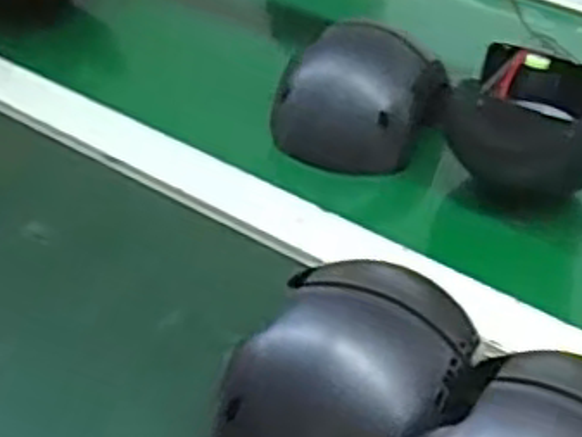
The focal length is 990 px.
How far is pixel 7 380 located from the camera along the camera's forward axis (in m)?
0.443

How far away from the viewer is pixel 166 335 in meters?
0.470

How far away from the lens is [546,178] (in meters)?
0.551

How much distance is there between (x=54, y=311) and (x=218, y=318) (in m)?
0.077

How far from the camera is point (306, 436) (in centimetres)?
37.6

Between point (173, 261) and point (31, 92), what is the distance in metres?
0.218

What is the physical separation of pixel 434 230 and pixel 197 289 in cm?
17.7

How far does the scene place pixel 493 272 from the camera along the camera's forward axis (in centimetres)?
62.0

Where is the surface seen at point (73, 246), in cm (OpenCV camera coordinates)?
(-11.1, 1.5, 52.2)

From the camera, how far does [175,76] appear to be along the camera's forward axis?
85.8 centimetres

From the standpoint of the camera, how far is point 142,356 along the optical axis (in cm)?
45.9

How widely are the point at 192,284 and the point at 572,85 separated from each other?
26.5 centimetres

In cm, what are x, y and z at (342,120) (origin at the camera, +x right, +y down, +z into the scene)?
(3.1, -5.8, 59.1)

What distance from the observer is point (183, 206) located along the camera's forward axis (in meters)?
0.555

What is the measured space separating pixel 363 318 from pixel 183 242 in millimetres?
154

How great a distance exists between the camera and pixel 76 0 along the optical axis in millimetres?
791

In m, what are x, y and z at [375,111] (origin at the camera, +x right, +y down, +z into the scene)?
(0.051, -0.064, 0.590)
